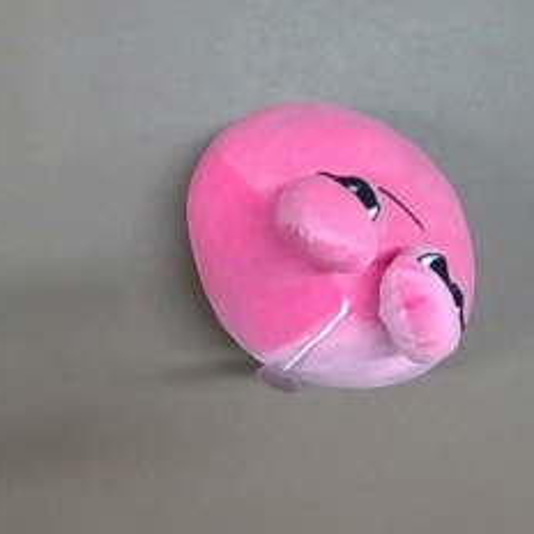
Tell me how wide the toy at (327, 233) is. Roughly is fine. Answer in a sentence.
The breadth of the toy at (327, 233) is about 15 centimetres.

